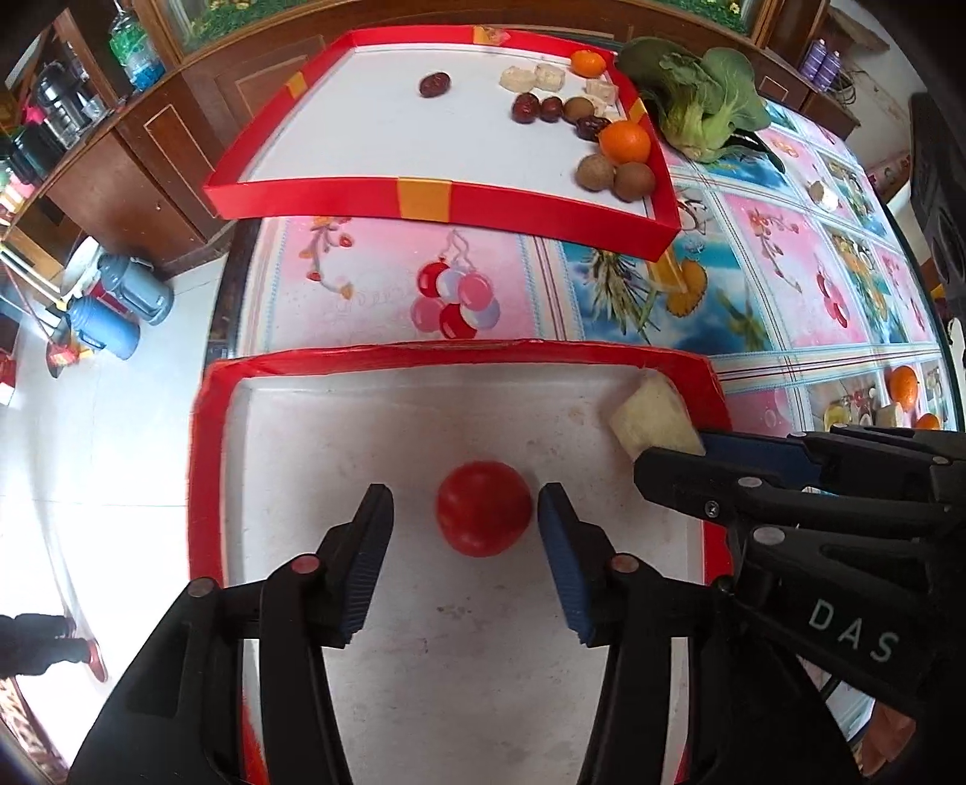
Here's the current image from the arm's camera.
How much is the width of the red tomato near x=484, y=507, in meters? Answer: 0.031 m
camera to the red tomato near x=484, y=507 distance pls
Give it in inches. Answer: 4.3 in
